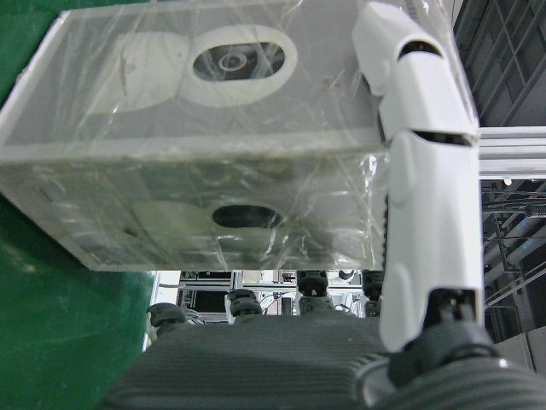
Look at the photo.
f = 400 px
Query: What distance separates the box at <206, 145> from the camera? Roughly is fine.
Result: 0.11 m
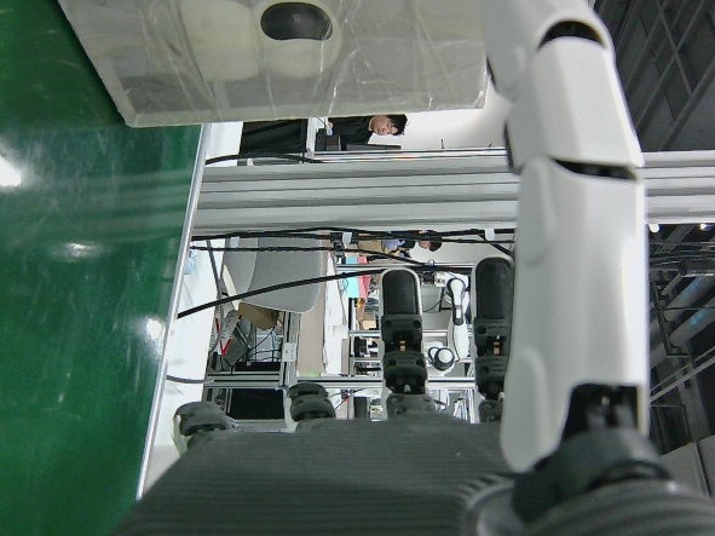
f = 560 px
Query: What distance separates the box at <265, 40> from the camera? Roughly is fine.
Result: 0.23 m
